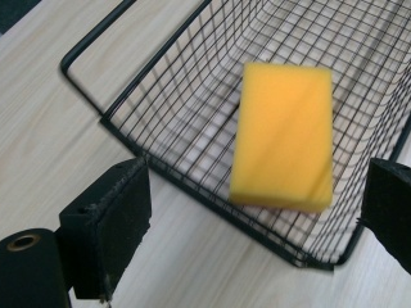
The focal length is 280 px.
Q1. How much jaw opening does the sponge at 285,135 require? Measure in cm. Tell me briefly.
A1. Something like 6.8 cm.

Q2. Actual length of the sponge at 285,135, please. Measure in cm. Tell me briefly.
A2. Approximately 11.2 cm.

